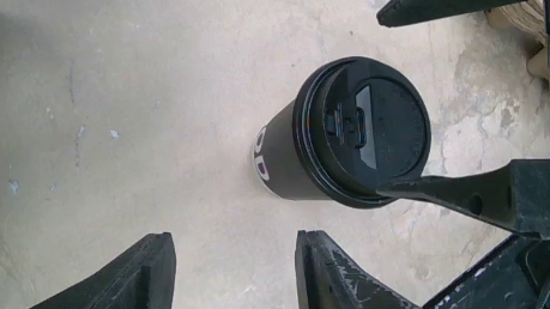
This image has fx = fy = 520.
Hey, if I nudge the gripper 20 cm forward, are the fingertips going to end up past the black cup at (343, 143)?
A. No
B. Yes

B.

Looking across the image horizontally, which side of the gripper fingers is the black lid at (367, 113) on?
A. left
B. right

B.

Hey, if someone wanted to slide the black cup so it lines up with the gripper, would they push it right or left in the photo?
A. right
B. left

B.

